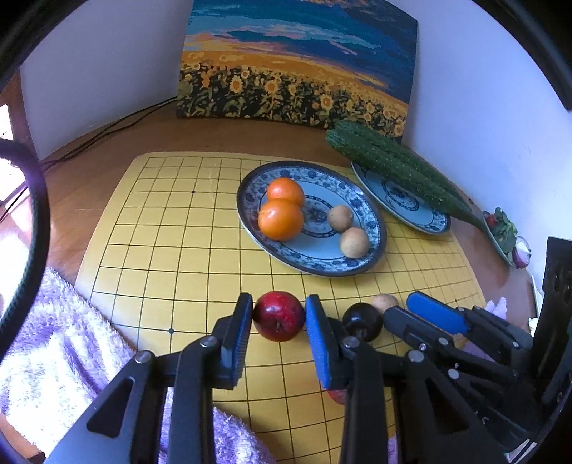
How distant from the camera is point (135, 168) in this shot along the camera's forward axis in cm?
20.9

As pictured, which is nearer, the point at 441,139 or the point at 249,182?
the point at 249,182

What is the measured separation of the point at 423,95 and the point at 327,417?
0.650 m

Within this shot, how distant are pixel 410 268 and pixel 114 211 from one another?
30.4 centimetres

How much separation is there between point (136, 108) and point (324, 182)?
39.0 cm

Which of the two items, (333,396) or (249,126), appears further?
(249,126)

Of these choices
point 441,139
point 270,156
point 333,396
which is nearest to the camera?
point 333,396

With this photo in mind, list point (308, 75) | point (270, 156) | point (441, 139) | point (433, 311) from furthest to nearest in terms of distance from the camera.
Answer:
1. point (441, 139)
2. point (308, 75)
3. point (270, 156)
4. point (433, 311)

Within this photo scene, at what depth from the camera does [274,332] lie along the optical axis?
11.4 centimetres

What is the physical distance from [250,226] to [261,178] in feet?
0.236

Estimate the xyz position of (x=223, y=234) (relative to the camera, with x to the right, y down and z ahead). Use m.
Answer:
(-0.044, -0.008, 0.178)

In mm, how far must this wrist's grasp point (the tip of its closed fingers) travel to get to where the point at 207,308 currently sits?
48

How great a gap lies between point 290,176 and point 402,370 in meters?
0.214

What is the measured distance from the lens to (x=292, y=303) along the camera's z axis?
4.57 inches

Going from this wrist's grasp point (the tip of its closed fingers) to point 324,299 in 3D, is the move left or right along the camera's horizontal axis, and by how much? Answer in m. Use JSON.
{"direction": "right", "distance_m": 0.036}

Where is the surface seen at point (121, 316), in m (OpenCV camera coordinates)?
(-0.106, 0.050, 0.117)

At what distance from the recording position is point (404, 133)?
0.466 m

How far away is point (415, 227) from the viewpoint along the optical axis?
0.699 feet

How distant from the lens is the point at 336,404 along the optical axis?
4.39 inches

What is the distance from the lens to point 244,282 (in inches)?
6.13

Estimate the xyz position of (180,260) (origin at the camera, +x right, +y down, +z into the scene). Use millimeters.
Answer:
(-73, 13, 155)

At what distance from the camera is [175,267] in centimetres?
15.0

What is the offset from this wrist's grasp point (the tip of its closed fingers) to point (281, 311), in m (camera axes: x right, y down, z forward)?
(0.003, 0.001, -0.018)

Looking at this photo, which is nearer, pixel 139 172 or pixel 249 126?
pixel 139 172

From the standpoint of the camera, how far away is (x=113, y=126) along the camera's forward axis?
275 millimetres

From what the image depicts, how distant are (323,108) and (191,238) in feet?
1.159

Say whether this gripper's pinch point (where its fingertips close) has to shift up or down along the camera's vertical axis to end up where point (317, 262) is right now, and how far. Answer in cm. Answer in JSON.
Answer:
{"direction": "up", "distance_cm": 2.0}
